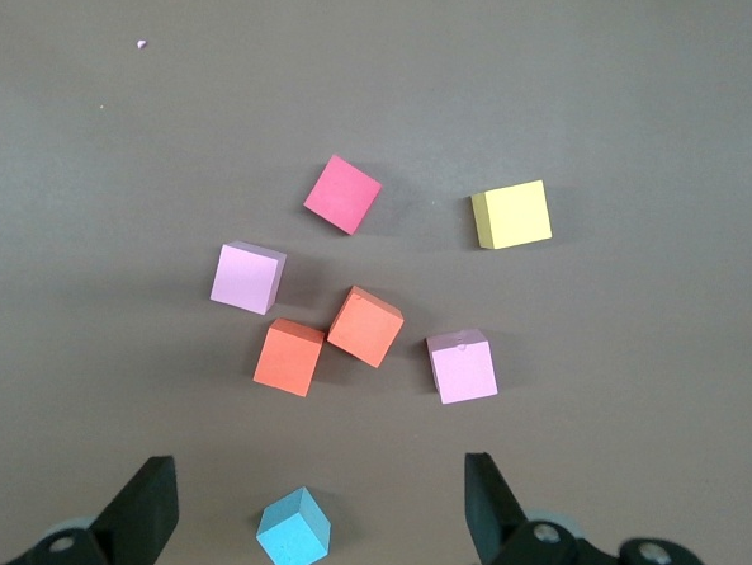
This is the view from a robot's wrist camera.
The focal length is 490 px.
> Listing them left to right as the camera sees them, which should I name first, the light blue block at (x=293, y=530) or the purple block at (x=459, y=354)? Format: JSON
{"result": "the light blue block"}
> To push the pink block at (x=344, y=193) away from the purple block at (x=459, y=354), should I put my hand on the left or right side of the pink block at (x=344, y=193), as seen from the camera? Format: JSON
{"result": "right"}
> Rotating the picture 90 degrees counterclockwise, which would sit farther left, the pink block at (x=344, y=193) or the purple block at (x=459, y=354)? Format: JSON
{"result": "the pink block"}
